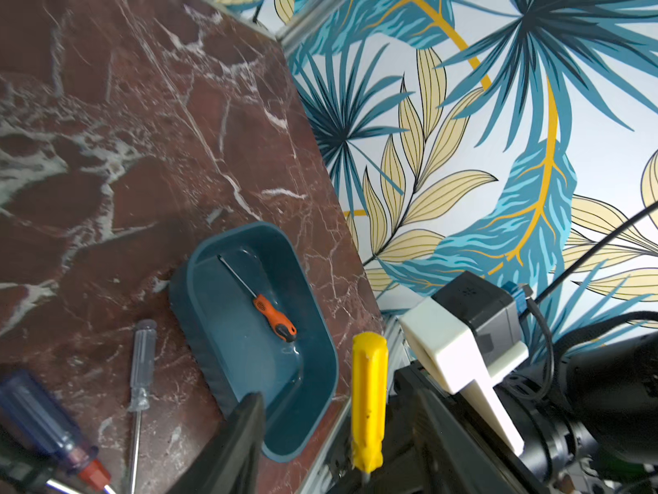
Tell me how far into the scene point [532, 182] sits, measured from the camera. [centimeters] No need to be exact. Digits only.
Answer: 54
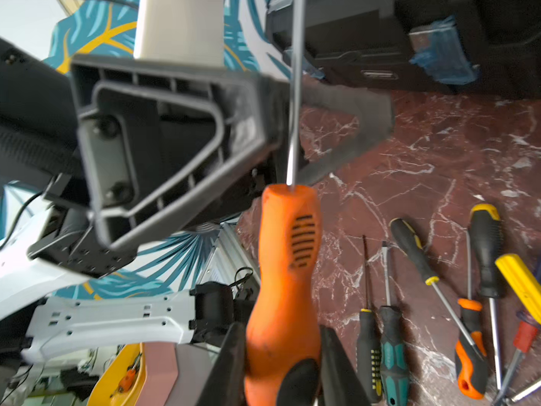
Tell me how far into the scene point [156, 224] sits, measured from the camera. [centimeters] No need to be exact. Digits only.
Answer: 9
